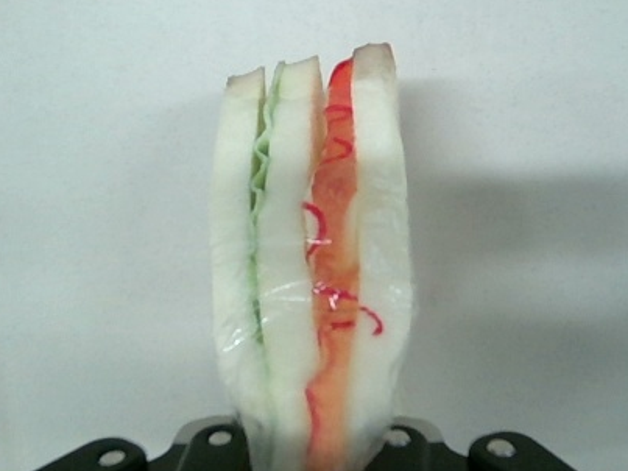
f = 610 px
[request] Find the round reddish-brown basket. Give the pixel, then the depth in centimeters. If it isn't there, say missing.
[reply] missing
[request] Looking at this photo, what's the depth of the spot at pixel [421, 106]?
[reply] 21.9 centimetres
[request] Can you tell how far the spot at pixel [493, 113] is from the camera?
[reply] 21.6 centimetres
